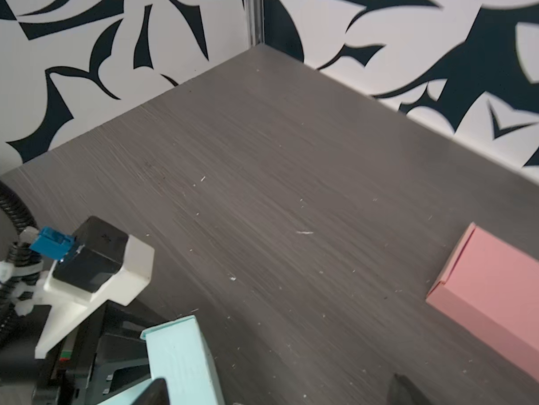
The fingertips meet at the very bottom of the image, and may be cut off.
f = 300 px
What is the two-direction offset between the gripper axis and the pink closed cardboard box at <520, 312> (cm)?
right: 24.9 centimeters, down: 13.4 centimeters

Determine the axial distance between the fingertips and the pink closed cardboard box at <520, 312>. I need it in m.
~0.182 meters

